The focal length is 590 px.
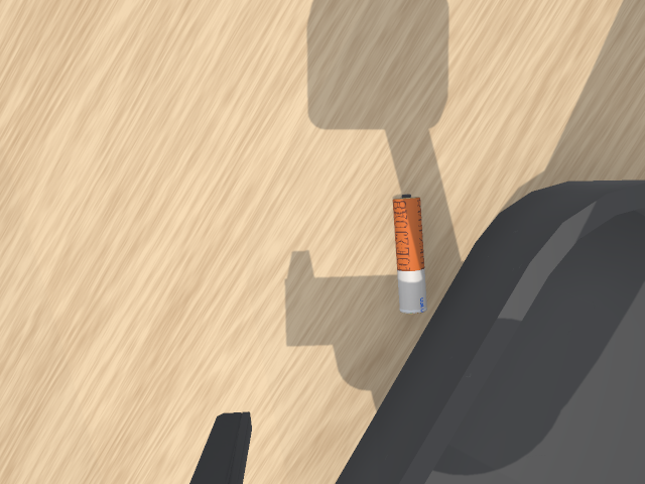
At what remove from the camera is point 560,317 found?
231 mm

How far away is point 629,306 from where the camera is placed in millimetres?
231

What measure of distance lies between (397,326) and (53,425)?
144 millimetres

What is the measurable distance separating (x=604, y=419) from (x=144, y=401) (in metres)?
0.18

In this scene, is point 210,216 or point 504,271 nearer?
point 504,271

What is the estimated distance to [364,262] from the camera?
0.760 feet

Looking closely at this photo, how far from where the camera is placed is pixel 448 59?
0.23 metres

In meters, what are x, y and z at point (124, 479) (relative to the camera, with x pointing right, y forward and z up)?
(-0.081, 0.240, -0.097)

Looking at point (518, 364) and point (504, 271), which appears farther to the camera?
point (518, 364)

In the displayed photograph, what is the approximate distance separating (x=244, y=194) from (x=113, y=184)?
0.05 m

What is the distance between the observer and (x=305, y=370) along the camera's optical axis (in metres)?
0.24

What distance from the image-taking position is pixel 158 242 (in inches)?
9.07

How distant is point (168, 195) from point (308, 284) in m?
0.07

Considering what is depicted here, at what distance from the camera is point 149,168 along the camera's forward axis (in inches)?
8.97

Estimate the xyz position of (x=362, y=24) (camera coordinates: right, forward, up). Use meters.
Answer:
(0.015, 0.223, 0.082)

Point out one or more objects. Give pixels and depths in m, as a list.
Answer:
- battery (409,254): 0.221 m

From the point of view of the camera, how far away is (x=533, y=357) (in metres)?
0.23

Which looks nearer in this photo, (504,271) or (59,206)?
(504,271)
